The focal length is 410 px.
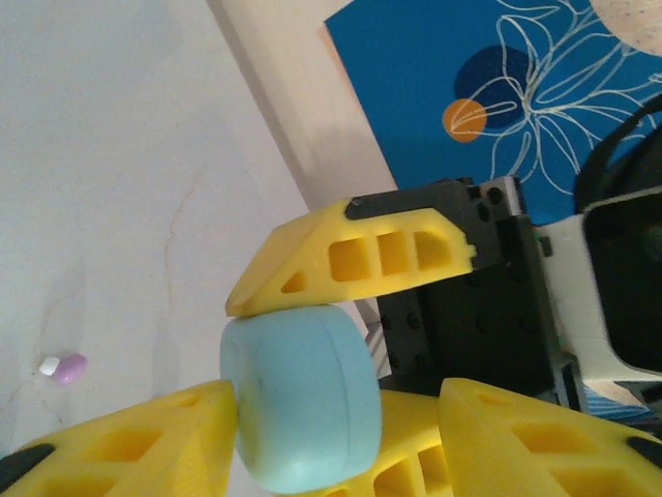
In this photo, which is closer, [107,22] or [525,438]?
[525,438]

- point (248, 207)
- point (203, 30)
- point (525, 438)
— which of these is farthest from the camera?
point (203, 30)

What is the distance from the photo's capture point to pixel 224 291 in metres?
0.438

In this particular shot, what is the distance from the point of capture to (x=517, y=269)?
0.403 feet

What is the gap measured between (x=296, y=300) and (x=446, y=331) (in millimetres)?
73

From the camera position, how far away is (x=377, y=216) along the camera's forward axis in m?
0.100

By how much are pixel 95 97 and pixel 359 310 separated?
1.709 ft

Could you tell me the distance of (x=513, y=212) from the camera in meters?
0.128

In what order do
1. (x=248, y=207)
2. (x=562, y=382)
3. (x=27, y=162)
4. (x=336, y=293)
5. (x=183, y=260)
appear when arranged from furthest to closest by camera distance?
(x=248, y=207) → (x=183, y=260) → (x=27, y=162) → (x=562, y=382) → (x=336, y=293)

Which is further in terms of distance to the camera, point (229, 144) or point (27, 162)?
point (229, 144)

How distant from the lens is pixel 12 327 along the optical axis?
26.6 centimetres

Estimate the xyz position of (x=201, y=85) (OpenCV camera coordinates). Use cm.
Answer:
(-16.8, -20.9, 52.0)

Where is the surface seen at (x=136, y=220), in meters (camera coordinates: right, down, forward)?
(-0.180, -0.026, 0.373)

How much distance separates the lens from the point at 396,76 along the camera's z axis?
605 mm

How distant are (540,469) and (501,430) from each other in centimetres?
1.1

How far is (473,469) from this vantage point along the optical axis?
7.1cm

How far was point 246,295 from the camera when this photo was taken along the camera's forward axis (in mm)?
96

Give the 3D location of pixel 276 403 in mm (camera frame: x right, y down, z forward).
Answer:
(-11, 30, 78)

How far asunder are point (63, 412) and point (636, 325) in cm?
32.6

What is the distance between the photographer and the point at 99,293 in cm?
32.2

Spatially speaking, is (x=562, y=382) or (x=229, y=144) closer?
(x=562, y=382)

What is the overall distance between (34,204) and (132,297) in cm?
10.2

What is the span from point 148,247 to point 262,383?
33.4 cm
